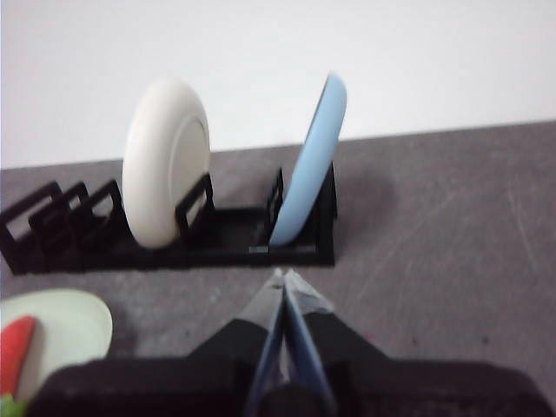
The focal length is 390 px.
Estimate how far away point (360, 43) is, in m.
0.691
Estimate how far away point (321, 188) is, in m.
0.397
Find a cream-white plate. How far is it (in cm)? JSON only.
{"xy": [165, 174], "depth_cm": 38.8}
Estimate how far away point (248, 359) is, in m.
0.078
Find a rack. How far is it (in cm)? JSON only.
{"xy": [217, 234], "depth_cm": 50.6}
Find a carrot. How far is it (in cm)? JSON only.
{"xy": [15, 346], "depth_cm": 34.5}
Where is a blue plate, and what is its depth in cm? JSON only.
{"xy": [312, 162], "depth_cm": 33.9}
